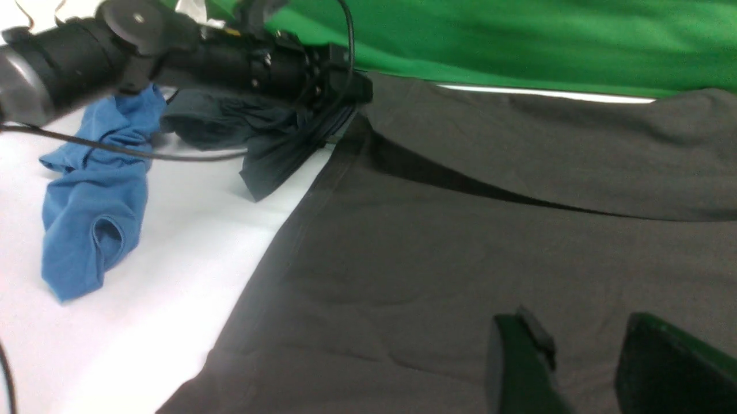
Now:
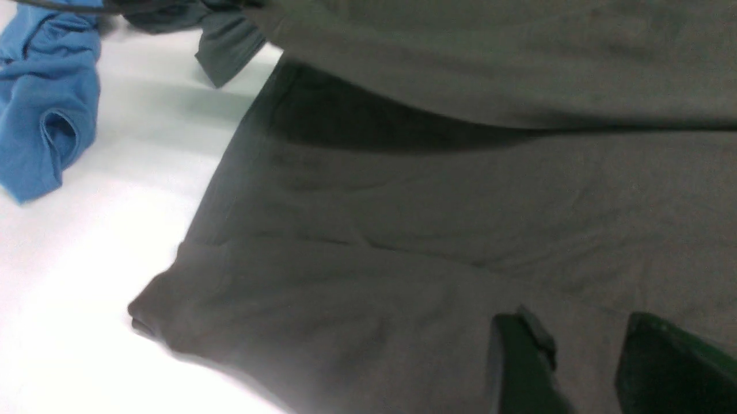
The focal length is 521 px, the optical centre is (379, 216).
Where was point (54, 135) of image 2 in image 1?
[101, 239]
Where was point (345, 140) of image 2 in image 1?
[374, 257]
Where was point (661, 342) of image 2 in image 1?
on the gripper
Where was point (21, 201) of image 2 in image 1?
[62, 300]
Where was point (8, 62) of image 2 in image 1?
[69, 170]
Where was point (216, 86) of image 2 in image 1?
[255, 200]
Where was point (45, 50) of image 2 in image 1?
[103, 161]
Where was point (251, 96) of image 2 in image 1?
[286, 212]
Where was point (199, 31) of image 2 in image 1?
[244, 150]
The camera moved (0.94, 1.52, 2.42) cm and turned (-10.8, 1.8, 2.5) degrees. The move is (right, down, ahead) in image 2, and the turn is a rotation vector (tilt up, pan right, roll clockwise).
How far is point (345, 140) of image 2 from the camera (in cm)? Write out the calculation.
In image 1: (374, 257)
Lens distortion: small
With the camera's turn undone = (374, 257) rotated by (10.8, -1.8, -2.5) degrees = (357, 159)
Shift in y = 159 - 140 = 19 px
Pixels from centre = 159 - 216 = -57 px
Depth = (focal length · move down - pixels from centre · move ahead) / shift = (521 · 1.52 - (-57) · 2.42) / 19 = (791.92 - (-137.94)) / 19 = 929.86 / 19 = 48.9 cm
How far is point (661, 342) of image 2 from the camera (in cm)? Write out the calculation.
In image 1: it moves with the camera, so can't triangulate
Depth by eye ≈ 9.5 cm
